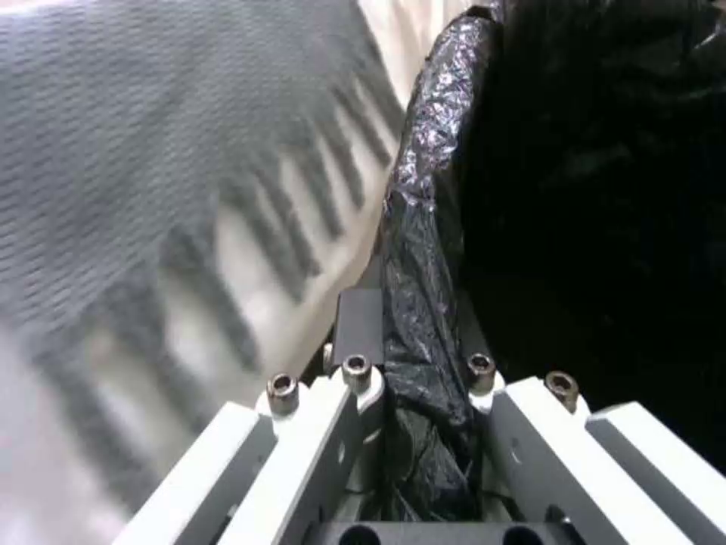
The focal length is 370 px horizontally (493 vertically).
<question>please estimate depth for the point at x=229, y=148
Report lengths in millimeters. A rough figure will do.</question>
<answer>280 mm.</answer>
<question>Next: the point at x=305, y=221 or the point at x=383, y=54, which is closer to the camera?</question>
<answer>The point at x=305, y=221.</answer>
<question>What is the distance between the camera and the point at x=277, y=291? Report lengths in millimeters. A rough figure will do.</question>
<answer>292 mm.</answer>
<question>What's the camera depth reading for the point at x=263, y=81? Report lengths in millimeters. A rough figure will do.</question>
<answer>317 mm.</answer>
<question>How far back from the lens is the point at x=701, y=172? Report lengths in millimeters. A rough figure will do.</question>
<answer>160 mm.</answer>
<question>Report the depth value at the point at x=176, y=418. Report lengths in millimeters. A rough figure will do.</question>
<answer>230 mm.</answer>
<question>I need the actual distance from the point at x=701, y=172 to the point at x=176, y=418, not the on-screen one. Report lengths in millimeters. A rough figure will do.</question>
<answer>292 mm.</answer>
